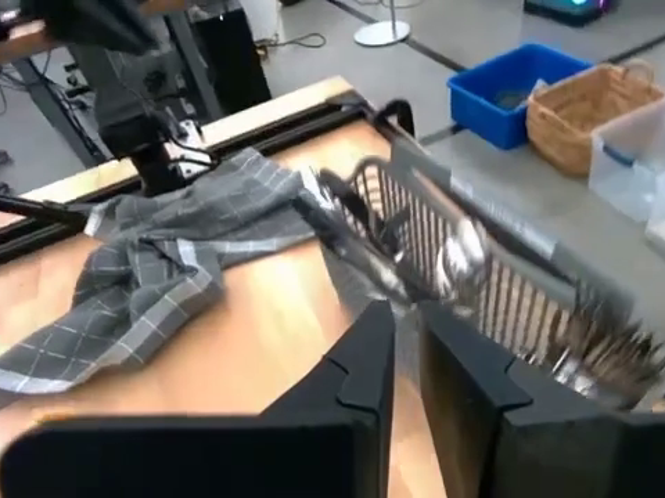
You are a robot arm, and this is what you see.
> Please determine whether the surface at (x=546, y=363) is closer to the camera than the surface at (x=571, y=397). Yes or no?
No
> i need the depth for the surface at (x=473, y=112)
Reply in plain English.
The camera is separated from the surface at (x=473, y=112) by 2078 millimeters.
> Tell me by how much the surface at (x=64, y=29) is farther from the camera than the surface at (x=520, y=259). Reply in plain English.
In this image, the surface at (x=64, y=29) is behind the surface at (x=520, y=259) by roughly 104 millimeters.
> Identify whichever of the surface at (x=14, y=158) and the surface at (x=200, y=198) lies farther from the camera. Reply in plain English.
Of the surface at (x=14, y=158) and the surface at (x=200, y=198), the more distant from the viewpoint is the surface at (x=14, y=158).
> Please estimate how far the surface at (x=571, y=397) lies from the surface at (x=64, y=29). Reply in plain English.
The real-world distance between the surface at (x=571, y=397) and the surface at (x=64, y=29) is approximately 496 millimeters.
